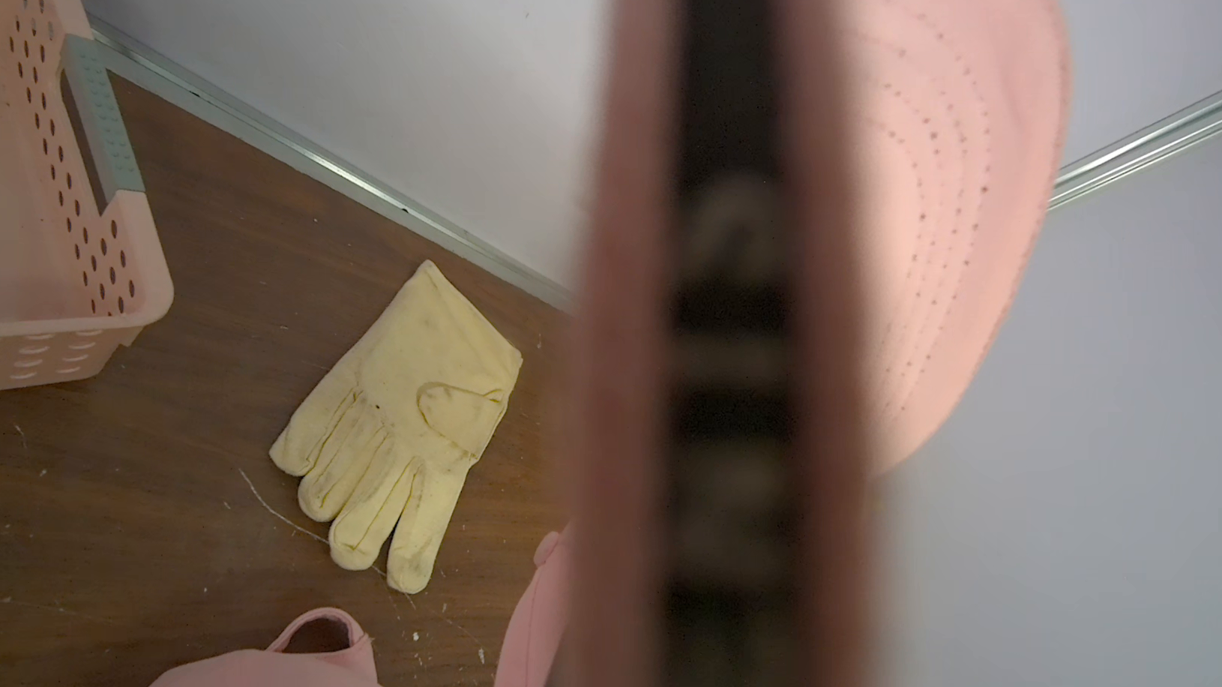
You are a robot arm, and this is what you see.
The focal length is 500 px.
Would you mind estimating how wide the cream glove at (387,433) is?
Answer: 12.8 cm
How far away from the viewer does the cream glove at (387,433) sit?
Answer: 37.7 cm
